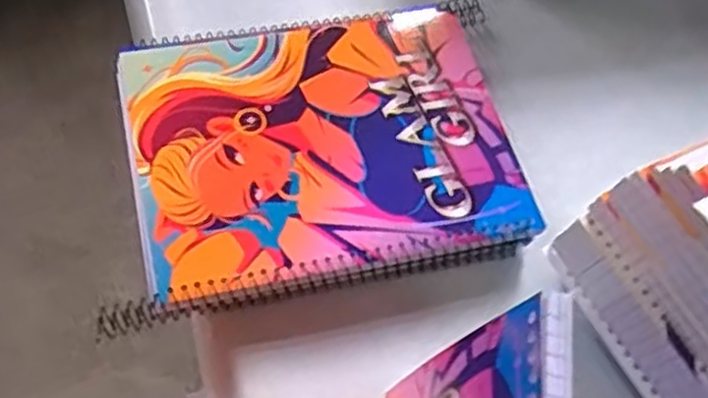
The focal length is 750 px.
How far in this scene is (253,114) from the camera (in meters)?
0.39

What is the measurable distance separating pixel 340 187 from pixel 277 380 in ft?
0.33

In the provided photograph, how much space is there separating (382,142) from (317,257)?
76mm

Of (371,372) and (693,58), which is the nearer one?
(371,372)

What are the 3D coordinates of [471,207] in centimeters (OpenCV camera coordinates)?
(6.0, 0.4, 39.0)

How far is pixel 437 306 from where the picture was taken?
0.39 metres

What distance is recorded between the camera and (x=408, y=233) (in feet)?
1.24

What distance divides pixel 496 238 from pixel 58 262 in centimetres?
94.4

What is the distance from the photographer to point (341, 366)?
0.37 metres

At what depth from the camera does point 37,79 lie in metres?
1.35

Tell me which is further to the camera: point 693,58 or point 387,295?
point 693,58

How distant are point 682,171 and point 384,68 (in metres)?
0.17

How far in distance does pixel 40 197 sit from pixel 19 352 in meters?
0.26

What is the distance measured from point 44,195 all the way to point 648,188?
1126 mm

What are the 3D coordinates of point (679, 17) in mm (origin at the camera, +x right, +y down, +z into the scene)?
(214, -120, 503)

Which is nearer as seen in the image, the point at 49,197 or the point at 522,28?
the point at 522,28

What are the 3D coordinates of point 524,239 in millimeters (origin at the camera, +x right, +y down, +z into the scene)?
(87, 20, 393)

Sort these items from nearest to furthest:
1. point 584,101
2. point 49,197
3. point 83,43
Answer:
point 584,101
point 49,197
point 83,43

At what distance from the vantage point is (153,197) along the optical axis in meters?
0.36

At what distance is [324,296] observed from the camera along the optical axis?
1.249ft

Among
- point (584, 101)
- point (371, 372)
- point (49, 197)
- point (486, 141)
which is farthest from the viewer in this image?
point (49, 197)

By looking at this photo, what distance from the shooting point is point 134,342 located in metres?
1.14

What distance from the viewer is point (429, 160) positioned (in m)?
0.40
